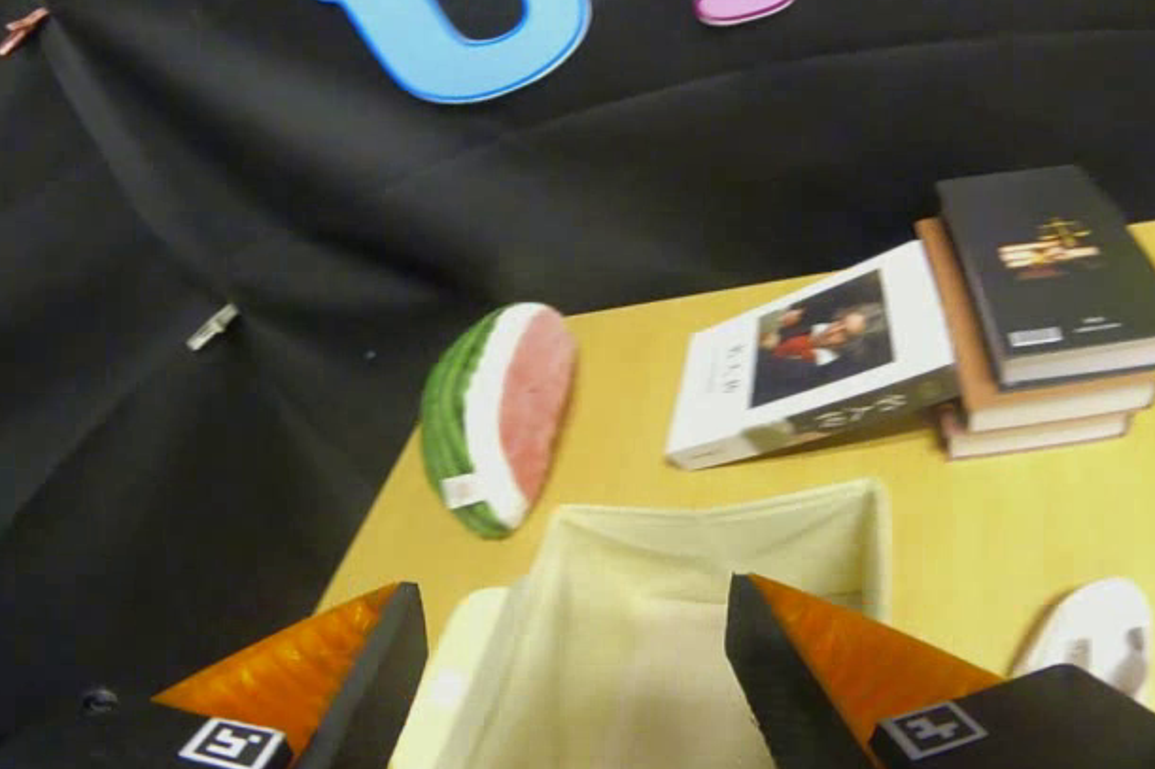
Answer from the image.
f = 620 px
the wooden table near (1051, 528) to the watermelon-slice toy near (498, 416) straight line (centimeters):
52
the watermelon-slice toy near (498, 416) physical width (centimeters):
15
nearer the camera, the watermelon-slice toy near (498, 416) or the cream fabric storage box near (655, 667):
cream fabric storage box
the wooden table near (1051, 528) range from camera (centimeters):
35
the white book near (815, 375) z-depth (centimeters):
49
